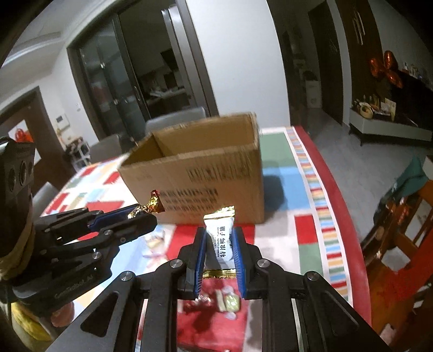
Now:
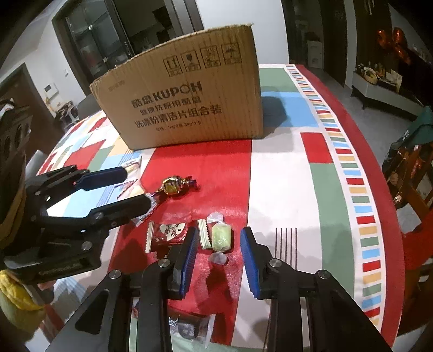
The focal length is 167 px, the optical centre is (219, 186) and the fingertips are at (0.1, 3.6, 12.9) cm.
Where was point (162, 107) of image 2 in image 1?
[184, 201]
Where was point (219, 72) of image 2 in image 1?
[232, 185]
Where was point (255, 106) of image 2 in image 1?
[258, 204]
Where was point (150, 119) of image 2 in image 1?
[173, 207]
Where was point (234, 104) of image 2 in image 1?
[242, 205]
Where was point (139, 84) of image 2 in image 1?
[165, 181]
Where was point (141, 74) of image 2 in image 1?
[167, 175]
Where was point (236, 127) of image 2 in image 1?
[243, 218]
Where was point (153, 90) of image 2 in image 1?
[177, 188]
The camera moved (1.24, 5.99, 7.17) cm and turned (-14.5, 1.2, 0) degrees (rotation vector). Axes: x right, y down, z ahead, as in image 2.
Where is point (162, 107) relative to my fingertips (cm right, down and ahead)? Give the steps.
Match in image 1: (184, 201)
Lens distortion: too large to triangulate
Depth by eye ≈ 19.2 cm
Right of the camera ≈ -7.4 cm
Down from the camera ≈ -10.3 cm
Offset = (right, down, depth) - fingertips = (-7.4, -10.3, 19.2) - (0.1, 3.6, 12.9) = (-7.5, -13.9, 6.3) cm
Would the fingertips close on that exact spot? no
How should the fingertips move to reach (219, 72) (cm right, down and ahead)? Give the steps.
Match in image 1: (232, 185)
Lens distortion: too large to triangulate
Depth by eye ≈ 14.6 cm
Right of the camera ≈ 0.1 cm
Down from the camera ≈ -11.9 cm
Offset = (right, down, depth) - fingertips = (0.1, -11.9, 14.6) - (0.1, 3.6, 12.9) = (0.0, -15.5, 1.7) cm
Would the fingertips close on that exact spot? no
